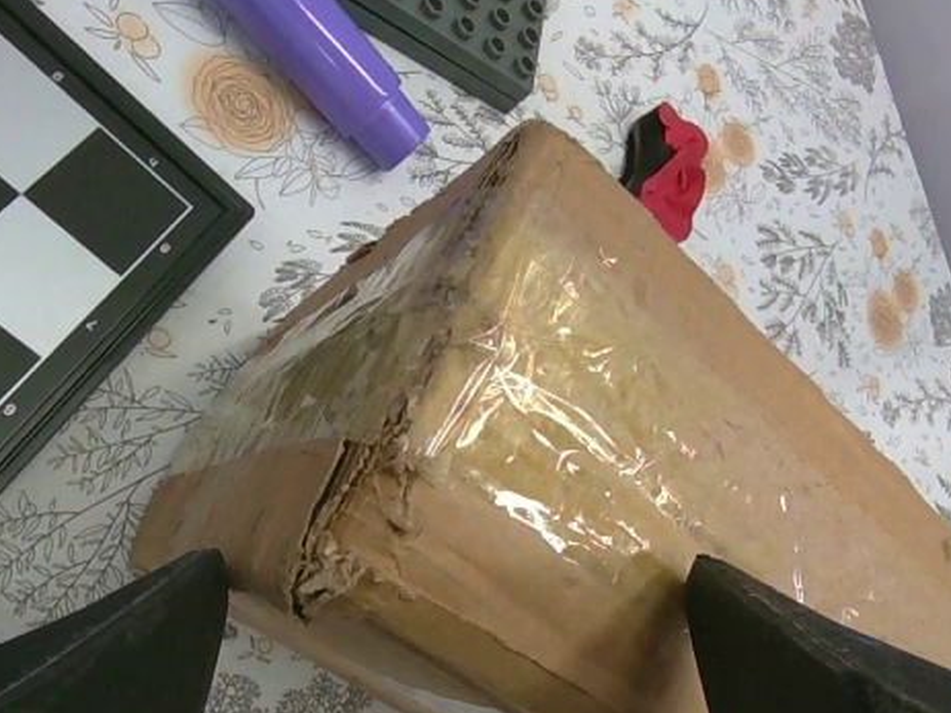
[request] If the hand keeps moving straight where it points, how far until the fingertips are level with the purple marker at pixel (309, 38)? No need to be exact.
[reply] 23 centimetres in the pointing direction.
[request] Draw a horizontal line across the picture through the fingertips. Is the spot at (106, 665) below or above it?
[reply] The spot at (106, 665) appears below the fingertips in the picture.
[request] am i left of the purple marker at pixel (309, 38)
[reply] Nope.
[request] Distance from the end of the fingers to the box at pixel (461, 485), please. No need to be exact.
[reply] My estimate: 3 centimetres.
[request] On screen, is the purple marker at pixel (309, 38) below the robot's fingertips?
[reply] Nope.
